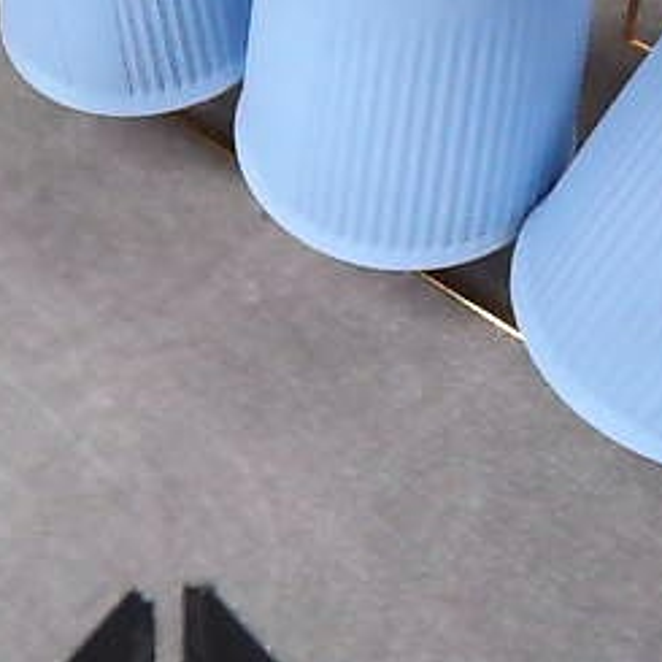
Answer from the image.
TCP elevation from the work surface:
171 mm
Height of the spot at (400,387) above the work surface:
0 mm
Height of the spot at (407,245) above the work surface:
48 mm
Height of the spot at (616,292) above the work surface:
82 mm
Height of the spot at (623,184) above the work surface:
100 mm
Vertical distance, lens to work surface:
292 mm
